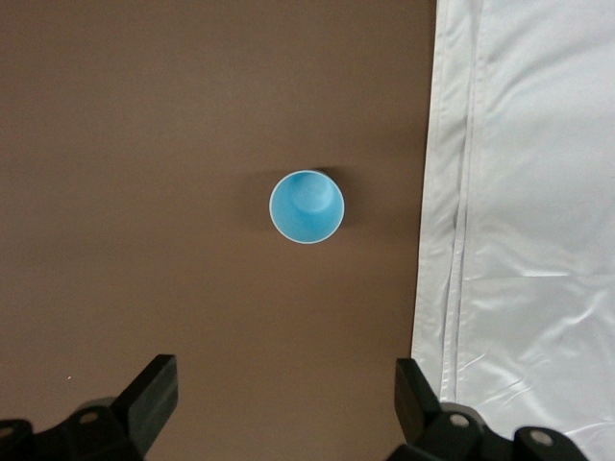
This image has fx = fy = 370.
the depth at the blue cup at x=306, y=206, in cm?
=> 46.3
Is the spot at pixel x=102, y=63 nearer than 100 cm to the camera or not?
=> Yes
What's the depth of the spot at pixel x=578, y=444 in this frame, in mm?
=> 537
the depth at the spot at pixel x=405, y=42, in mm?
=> 401
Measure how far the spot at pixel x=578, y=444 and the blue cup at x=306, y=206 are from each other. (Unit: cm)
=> 52.5
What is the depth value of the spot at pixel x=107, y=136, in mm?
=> 456
